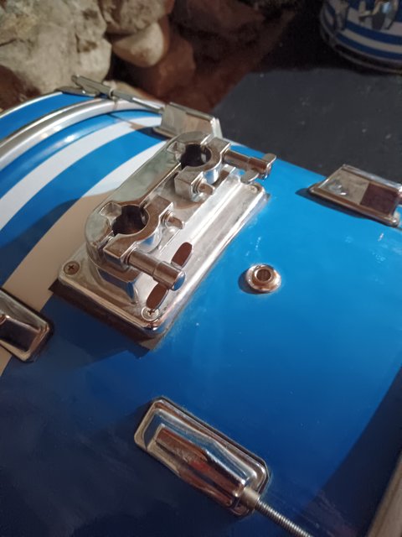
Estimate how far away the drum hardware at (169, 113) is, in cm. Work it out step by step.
Opposite edges: (65, 88), (222, 137)
True span: about 15.8 cm
Span in pixels = sqrt((222 - 65)^2 + (137 - 88)^2) = 164 px
Focal length: about 420 px
Distance from the camera = focal length * true span / span in pixels = 420 * 15.8 / 164 = 40.5 cm
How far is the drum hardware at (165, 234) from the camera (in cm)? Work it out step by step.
Opposite edges: (229, 142), (98, 314)
True span: about 13.7 cm
Span in pixels = sqrt((229 - 98)^2 + (314 - 142)^2) = 216 px
Distance from the camera = focal length * true span / span in pixels = 420 * 13.7 / 216 = 26.6 cm
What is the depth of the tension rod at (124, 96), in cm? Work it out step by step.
Opposite edges: (72, 80), (164, 108)
True span: about 9.5 cm
Span in pixels = sqrt((164 - 72)^2 + (108 - 80)^2) = 96 px
Distance from the camera = focal length * true span / span in pixels = 420 * 9.5 / 96 = 41.6 cm
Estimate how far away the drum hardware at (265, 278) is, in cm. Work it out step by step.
Opposite edges: (244, 278), (281, 278)
True span: about 2.3 cm
Span in pixels = 281 - 244 = 37 px
Distance from the camera = focal length * true span / span in pixels = 420 * 2.3 / 37 = 26.1 cm
